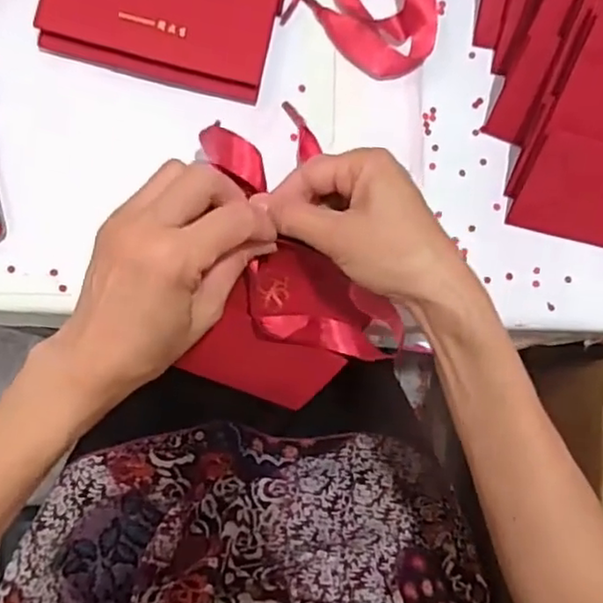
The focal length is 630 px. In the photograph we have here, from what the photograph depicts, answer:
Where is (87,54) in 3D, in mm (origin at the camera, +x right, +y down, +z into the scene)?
(-135, -154, 424)

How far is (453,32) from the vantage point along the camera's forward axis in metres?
0.46

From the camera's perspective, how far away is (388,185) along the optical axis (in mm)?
336

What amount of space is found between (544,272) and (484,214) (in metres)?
0.06

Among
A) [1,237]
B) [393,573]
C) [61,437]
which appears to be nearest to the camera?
[61,437]

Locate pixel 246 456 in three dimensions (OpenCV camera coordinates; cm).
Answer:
(-4.8, 13.9, 55.3)

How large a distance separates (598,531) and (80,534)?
0.36 m

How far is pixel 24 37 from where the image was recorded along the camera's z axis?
43.0cm

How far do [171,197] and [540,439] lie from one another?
0.750 feet

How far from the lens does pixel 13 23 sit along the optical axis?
430mm

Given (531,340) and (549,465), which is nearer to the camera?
(549,465)

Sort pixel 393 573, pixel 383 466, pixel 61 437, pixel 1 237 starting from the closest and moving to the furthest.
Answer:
pixel 61 437 < pixel 1 237 < pixel 393 573 < pixel 383 466

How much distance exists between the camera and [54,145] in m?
0.42

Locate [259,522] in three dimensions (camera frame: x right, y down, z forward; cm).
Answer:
(-3.3, 17.9, 49.5)

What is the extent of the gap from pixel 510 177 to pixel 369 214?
0.16 metres

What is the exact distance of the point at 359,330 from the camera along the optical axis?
417mm

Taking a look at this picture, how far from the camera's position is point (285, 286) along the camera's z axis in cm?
40.7

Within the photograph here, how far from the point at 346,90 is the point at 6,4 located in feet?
0.73

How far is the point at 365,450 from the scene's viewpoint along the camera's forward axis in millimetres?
570

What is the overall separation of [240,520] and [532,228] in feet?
1.02

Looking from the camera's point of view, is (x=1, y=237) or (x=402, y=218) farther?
(x=1, y=237)

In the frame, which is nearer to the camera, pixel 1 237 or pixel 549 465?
pixel 549 465

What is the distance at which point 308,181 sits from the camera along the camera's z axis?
14.18 inches
